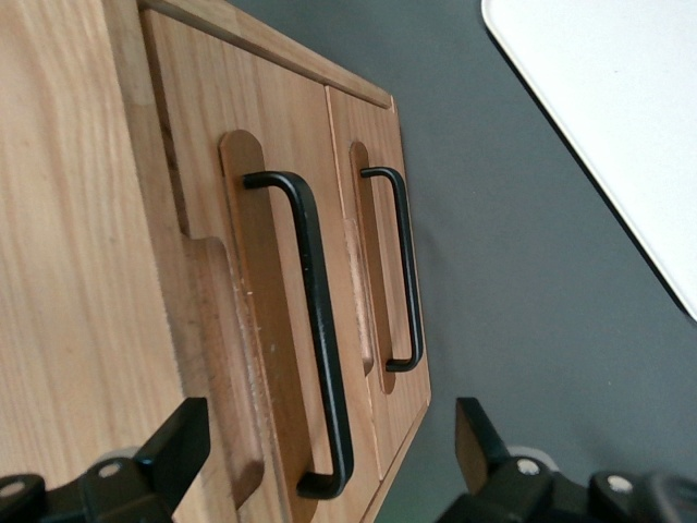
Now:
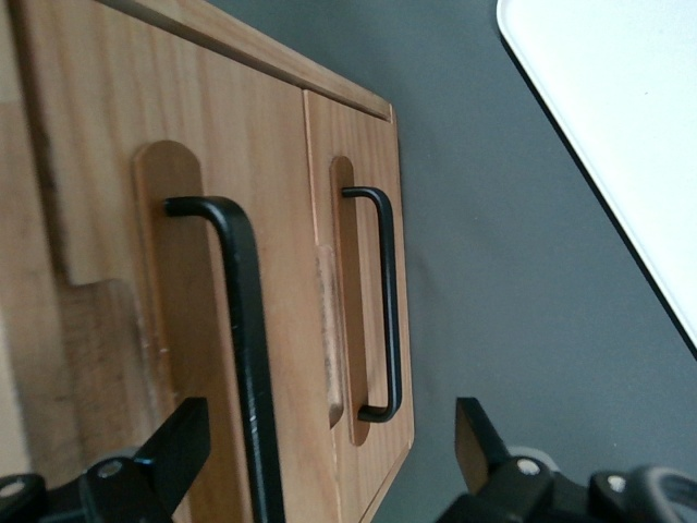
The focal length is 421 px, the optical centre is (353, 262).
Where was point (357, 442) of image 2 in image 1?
[386, 391]
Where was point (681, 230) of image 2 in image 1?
[654, 188]
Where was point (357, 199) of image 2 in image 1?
[372, 179]
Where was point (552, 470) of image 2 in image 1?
on the gripper
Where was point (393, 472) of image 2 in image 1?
[416, 424]
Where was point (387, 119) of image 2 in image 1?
[389, 108]
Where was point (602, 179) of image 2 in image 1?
[583, 149]
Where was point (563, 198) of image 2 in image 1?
[550, 168]
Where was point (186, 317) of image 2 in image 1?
[261, 269]
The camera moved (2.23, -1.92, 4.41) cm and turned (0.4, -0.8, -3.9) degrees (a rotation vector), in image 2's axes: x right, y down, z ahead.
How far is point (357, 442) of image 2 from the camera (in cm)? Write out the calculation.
Match in image 1: (386, 391)
Lens distortion: small
With the camera's turn undone = (386, 391) rotated by (-0.4, 0.8, 3.9) degrees = (383, 397)
Shift in y = 397 − 442 = -45 px
Pixels from centre = 397 − 262 = 135 px
Depth = (focal length × move down − pixels from centre × move ahead) ÷ shift = (421 × (-1.92) − 135 × 4.41) ÷ (-45) = (-808.32 − 595.35) ÷ (-45) = -1403.67 ÷ (-45) = 31.2 cm
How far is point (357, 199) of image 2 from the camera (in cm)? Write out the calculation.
Match in image 1: (372, 179)
Lens distortion: small
With the camera's turn undone = (372, 179) rotated by (-0.4, 0.8, 3.9) degrees = (383, 184)
Shift in x = 383 − 357 = 26 px
Pixels from centre = 383 − 353 = 30 px
Depth = (focal length × move right − pixels from centre × move ahead) ÷ shift = (421 × 2.23 − 30 × 4.41) ÷ 26 = (938.83 − 132.3) ÷ 26 = 806.53 ÷ 26 = 31.0 cm
